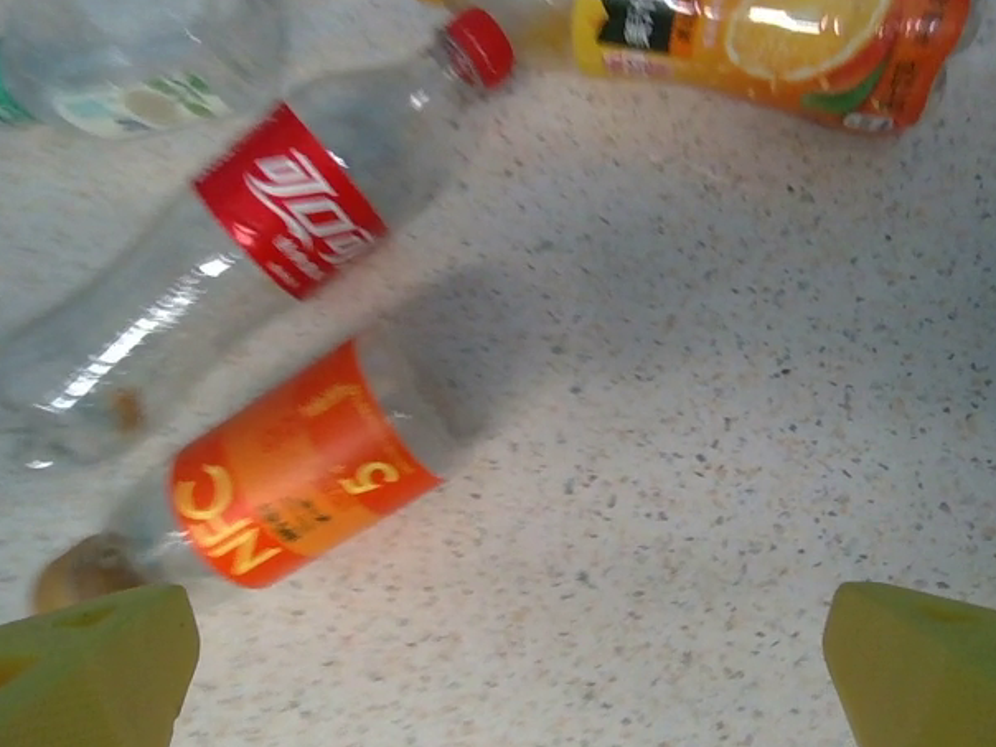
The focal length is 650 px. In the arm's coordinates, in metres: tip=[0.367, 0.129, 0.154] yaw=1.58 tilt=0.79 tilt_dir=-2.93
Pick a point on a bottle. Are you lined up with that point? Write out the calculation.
Bottle: pixel (348, 160)
Going straight down, the gripper lands at: (588, 597)
Offset right in the picture ≈ -0.073 m
Offset up in the picture ≈ 0.147 m
Picture right, in the arm's axes = (cos(yaw), sin(yaw)) = (cos(1.58), sin(1.58)) = (-0.009, 1.000)
Picture up, in the arm's axes = (-sin(yaw), cos(yaw)) = (-1.000, -0.009)
Move = offset right × picture right + offset up × picture up = -0.073 × (-0.009, 1.000) + 0.147 × (-1.000, -0.009) = (-0.146, -0.074) m
Goal = tip + move = (0.367, 0.129) + (-0.146, -0.074) = (0.221, 0.055) m
Distance to move = √((-0.146)² + (-0.074)²) = 0.164 m
Lined up (within 0.02 m)? 0.164 ≥ 0.02, so no
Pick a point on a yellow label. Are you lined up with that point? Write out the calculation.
Yellow label: pixel (843, 50)
Going straight down, the gripper lands at: (588, 597)
Offset right in the picture ≈ 0.093 m
Offset up in the picture ≈ 0.165 m
Picture right, in the arm's axes = (cos(yaw), sin(yaw)) = (cos(1.58), sin(1.58)) = (-0.009, 1.000)
Picture up, in the arm's axes = (-sin(yaw), cos(yaw)) = (-1.000, -0.009)
Move = offset right × picture right + offset up × picture up = 0.093 × (-0.009, 1.000) + 0.165 × (-1.000, -0.009) = (-0.166, 0.092) m
Goal = tip + move = (0.367, 0.129) + (-0.166, 0.092) = (0.201, 0.221) m
Distance to move = √((-0.166)² + 0.092²) = 0.190 m
Lined up (within 0.02 m)? 0.190 ≥ 0.02, so no
